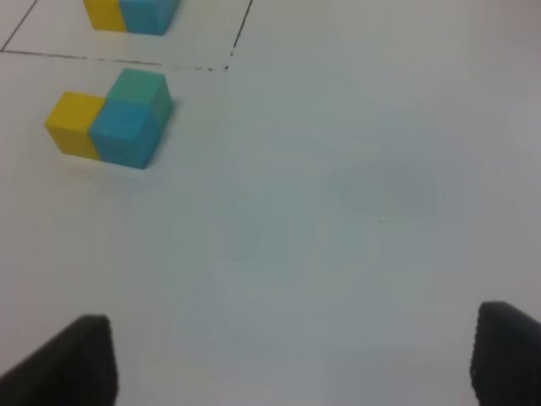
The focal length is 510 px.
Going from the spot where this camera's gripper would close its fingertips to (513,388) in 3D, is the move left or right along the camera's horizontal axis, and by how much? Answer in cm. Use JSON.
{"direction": "right", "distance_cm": 4.5}

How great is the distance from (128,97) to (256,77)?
12.6 cm

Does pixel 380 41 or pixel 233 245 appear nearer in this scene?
pixel 233 245

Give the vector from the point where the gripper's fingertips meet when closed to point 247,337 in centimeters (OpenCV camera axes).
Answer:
(-1.9, 5.9, 22.4)

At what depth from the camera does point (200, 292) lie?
0.364m

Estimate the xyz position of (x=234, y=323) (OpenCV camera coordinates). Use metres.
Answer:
(-0.026, 0.081, 0.350)

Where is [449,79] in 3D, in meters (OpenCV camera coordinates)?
(0.164, -0.116, 0.483)

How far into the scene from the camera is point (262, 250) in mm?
382

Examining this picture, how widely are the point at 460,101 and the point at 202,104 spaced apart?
0.233m

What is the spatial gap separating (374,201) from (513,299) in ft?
0.391

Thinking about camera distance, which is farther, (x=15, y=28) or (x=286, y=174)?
(x=15, y=28)

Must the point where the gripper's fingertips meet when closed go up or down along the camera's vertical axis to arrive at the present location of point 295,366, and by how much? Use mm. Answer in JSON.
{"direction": "down", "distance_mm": 75}

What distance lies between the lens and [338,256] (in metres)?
0.378

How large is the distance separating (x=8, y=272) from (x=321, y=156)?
0.255m

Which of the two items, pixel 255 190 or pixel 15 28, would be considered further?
pixel 15 28

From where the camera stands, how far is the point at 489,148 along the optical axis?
433 mm

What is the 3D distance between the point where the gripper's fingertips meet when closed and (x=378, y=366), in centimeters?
23.3

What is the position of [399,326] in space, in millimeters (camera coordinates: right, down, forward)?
(85, 82, 346)

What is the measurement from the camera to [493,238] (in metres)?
0.384

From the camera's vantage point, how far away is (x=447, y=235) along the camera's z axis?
0.386m

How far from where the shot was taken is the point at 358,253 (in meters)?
0.379

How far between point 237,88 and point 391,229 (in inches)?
7.88

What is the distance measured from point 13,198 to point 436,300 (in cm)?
33.1

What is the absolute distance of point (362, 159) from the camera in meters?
0.430

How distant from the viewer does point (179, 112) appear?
1.534 feet
